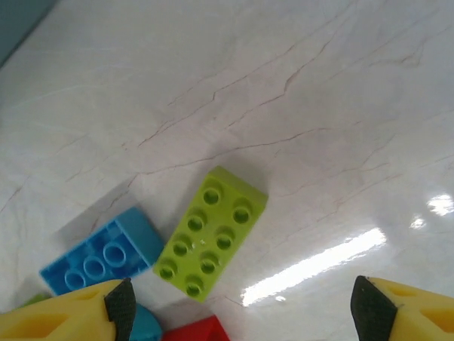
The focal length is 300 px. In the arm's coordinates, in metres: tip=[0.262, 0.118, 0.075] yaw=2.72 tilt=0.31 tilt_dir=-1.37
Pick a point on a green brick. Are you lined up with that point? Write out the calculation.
Green brick: pixel (227, 205)
Where the gripper would land: (265, 223)
Offset right in the image: about -0.015 m
Offset up in the image: about 0.014 m
Image right, in the arm's axes = (cos(yaw), sin(yaw)) = (cos(2.72), sin(2.72)) = (-0.912, 0.409)
Image up, in the arm's axes = (-sin(yaw), cos(yaw)) = (-0.409, -0.912)
Move = offset right * image right + offset up * image up = -0.015 * (-0.912, 0.409) + 0.014 * (-0.409, -0.912) = (0.008, -0.019) m
New position = tip + move = (0.262, 0.118) + (0.008, -0.019) = (0.270, 0.099) m
Length of the move = sqrt(0.008^2 + (-0.019)^2) = 0.021 m
Lined up (within 0.02 m)? 0.021 >= 0.02, so no
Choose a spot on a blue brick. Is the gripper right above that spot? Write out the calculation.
Blue brick: pixel (124, 248)
Where the gripper would land: (265, 223)
Offset right in the image: about -0.069 m
Offset up in the image: about -0.010 m
Image right, in the arm's axes = (cos(yaw), sin(yaw)) = (cos(2.72), sin(2.72)) = (-0.912, 0.409)
Image up, in the arm's axes = (-sin(yaw), cos(yaw)) = (-0.409, -0.912)
Move = offset right * image right + offset up * image up = -0.069 * (-0.912, 0.409) + (-0.010) * (-0.409, -0.912) = (0.067, -0.019) m
New position = tip + move = (0.262, 0.118) + (0.067, -0.019) = (0.329, 0.099) m
Length of the move = sqrt(0.067^2 + (-0.019)^2) = 0.070 m
Lined up (within 0.02 m)? 0.070 >= 0.02, so no
